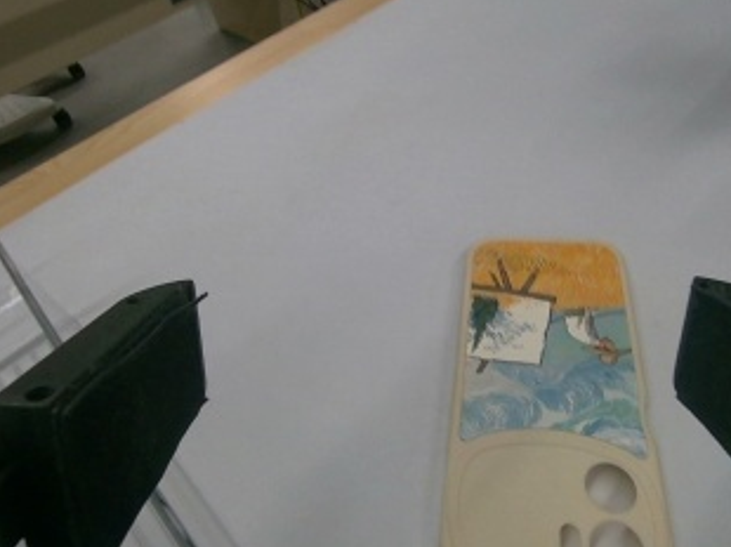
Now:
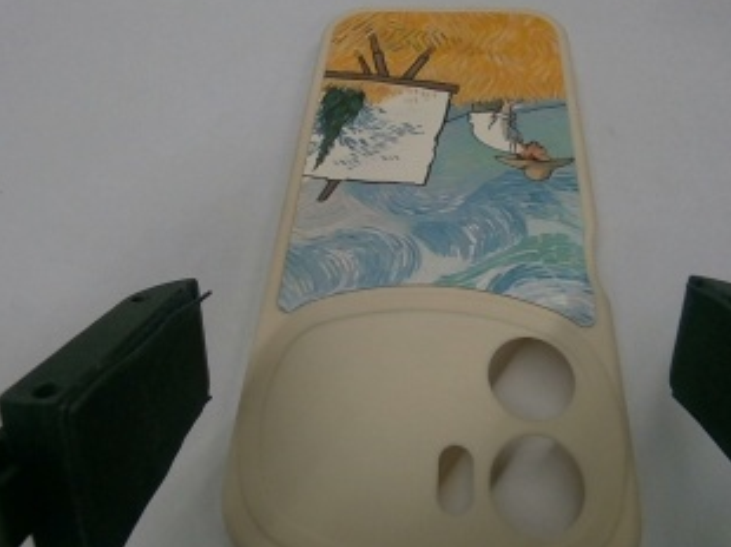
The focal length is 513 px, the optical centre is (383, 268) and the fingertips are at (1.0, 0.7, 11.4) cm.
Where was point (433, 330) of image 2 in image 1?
[551, 456]
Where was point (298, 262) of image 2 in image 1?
[468, 411]
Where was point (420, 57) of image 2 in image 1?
[531, 276]
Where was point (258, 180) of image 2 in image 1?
[433, 354]
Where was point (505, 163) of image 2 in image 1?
[588, 352]
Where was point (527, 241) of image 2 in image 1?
[604, 403]
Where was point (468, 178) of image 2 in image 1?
[566, 361]
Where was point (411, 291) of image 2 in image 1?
[537, 432]
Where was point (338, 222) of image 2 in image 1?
[490, 387]
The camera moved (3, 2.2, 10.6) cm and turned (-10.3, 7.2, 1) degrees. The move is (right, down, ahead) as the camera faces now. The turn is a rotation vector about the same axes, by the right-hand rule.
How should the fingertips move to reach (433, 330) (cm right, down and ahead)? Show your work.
Match in image 1: (551, 456)
Lens distortion: small
With the camera's turn undone = (551, 456) rotated by (10.3, -7.2, -1) degrees = (478, 350)
Disparity in x = 478 − 433 = 45 px
Pixels from centre = 478 − 383 = 95 px
Depth = (focal length × move right − pixels from centre × move ahead) / disparity = (513 × 3 − 95 × 10.6) / 45 = (1539 − 1007) / 45 = 532 / 45 = 11.8 cm
Right of the camera = (x − centre x) × depth / focal length = (433 − 383) × 11.8 / 513 = 1.2 cm
Down from the camera = (y − centre y) × depth / focal length = (330 − 268) × 11.8 / 513 = 1.4 cm
Offset = (right, down, depth) − fingertips = (1.2, 1.4, 11.8) − (1.0, 0.7, 11.4) = (0.2, 0.7, 0.4) cm
Between the fingers? yes
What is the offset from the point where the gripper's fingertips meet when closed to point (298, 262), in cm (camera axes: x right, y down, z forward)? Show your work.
Match in image 1: (468, 411)
Lens distortion: small
With the camera's turn undone = (468, 411) rotated by (10.3, -7.2, -1) degrees = (403, 313)
Disparity in x = 403 − 298 = 105 px
Pixels from centre = 403 − 383 = 20 px
Depth = (focal length × move right − pixels from centre × move ahead) / disparity = (513 × 3 − 20 × 10.6) / 105 = (1539 − 212) / 105 = 1327 / 105 = 12.6 cm
Right of the camera = (x − centre x) × depth / focal length = (298 − 383) × 12.6 / 513 = -2.1 cm
Down from the camera = (y − centre y) × depth / focal length = (262 − 268) × 12.6 / 513 = -0.1 cm
Offset = (right, down, depth) − fingertips = (-2.1, -0.1, 12.6) − (1.0, 0.7, 11.4) = (-3.1, -0.8, 1.2) cm
Between the fingers? no
